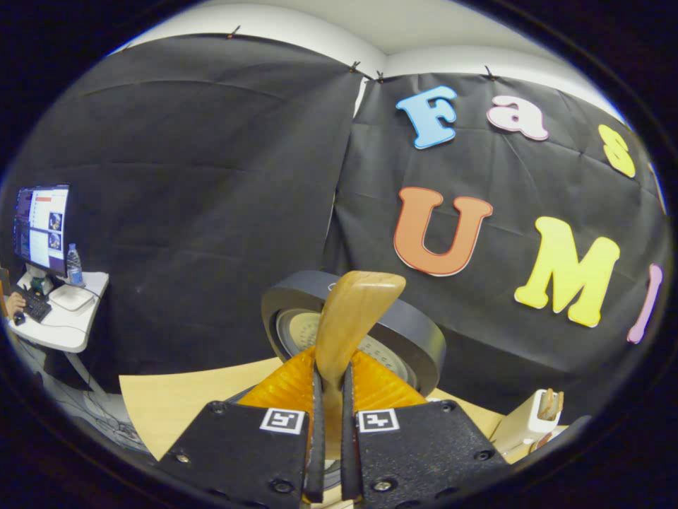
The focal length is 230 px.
Please report the distance between the lens and the point at (339, 178). (in inches) Digits only. Answer: 33.6
Along the viewing direction, how far away is the wooden spoon at pixel (349, 322)? (in inches) Digits only. Answer: 3.8
Identify the one closer to the camera: the point at (414, 145) or the point at (192, 312). Answer: point at (414, 145)
